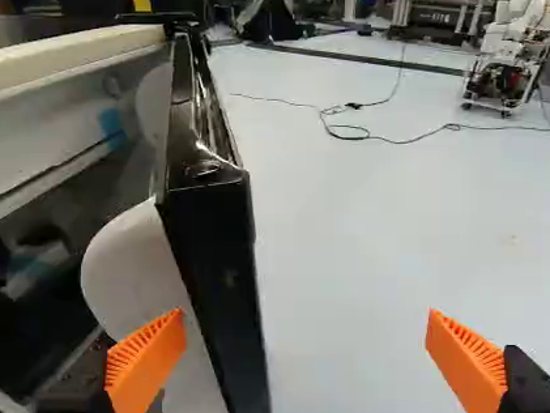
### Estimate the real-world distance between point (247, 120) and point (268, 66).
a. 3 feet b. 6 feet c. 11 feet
b

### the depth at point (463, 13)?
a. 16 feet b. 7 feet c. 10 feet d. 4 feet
a

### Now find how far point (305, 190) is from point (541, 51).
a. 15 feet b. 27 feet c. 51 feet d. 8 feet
d

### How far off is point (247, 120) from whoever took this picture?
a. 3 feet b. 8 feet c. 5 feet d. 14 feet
b

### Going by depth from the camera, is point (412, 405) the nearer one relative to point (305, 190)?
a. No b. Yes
b

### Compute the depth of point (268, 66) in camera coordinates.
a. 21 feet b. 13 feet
b

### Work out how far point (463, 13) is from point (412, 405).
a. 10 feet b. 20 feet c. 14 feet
b

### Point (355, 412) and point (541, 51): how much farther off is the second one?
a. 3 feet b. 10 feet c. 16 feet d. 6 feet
d

